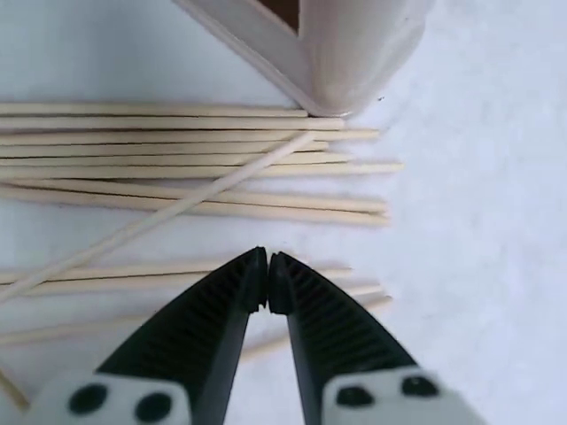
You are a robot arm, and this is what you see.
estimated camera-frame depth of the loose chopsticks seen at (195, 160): 19 cm
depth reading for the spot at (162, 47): 20 cm
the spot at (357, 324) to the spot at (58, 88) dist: 18 cm
